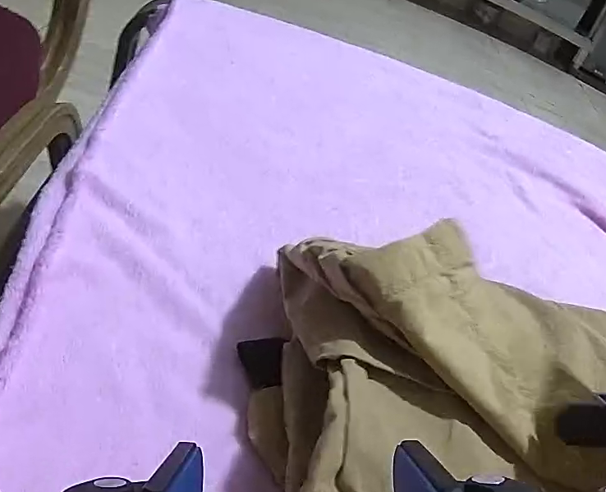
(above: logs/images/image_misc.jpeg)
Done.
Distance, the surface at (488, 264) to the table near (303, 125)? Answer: Approx. 18.1 cm
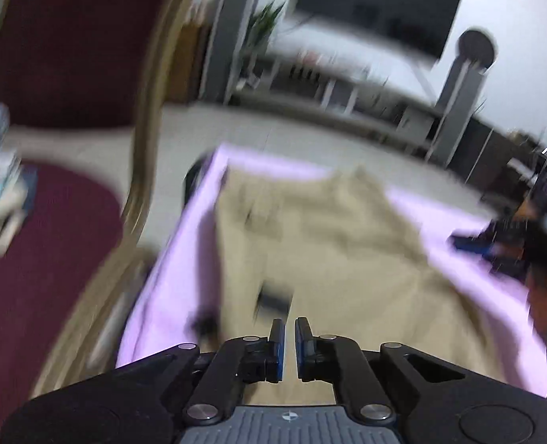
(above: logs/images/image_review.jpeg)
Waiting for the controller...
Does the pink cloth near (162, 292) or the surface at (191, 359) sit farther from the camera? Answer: The pink cloth near (162, 292)
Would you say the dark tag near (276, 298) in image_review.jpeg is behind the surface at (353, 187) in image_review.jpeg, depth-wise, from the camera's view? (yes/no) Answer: No
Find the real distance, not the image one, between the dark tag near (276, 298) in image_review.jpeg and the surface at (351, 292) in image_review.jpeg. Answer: Approx. 7.7 cm
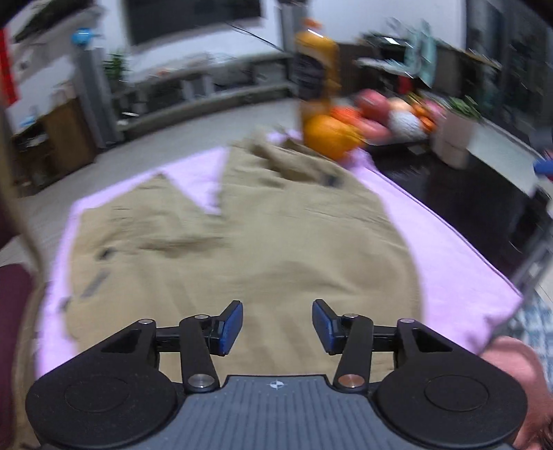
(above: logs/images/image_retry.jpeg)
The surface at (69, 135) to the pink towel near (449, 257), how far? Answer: Approx. 244.9 cm
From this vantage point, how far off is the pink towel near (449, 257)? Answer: Approx. 31.0 cm
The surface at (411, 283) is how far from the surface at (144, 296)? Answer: Approx. 32.8 cm
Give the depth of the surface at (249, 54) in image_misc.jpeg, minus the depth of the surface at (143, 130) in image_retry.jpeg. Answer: -138.9 cm
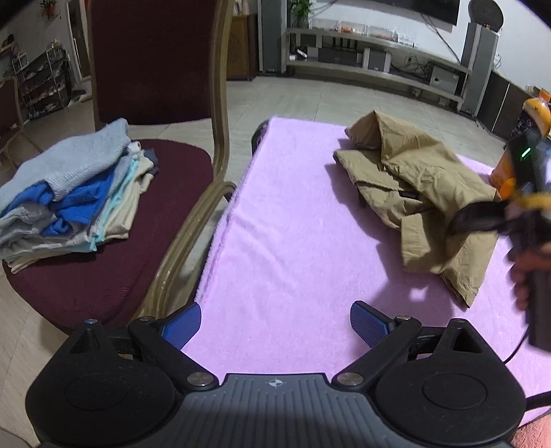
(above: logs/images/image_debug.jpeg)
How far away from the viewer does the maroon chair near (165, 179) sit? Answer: Approx. 37.3 cm
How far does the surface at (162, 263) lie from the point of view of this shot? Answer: Approx. 31.0 cm
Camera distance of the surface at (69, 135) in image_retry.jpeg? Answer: Approx. 145.9 cm
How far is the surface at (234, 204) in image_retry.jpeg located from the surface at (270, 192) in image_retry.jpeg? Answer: Approx. 6.3 cm
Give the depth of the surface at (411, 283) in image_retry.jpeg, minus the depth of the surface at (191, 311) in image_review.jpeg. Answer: 5.2 cm
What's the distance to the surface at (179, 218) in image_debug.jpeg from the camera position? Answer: Approx. 34.8 cm
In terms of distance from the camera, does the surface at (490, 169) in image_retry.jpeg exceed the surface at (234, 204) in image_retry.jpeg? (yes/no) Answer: Yes
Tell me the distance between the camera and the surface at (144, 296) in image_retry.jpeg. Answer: Approx. 28.1 cm
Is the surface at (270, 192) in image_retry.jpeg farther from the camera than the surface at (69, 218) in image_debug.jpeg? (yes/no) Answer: Yes
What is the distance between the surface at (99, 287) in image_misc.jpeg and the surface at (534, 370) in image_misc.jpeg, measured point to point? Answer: Approx. 22.2 cm
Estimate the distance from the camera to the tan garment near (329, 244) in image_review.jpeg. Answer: Approx. 32.3 cm
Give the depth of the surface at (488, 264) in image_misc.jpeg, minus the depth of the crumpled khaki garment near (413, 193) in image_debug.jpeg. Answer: 9.1 cm
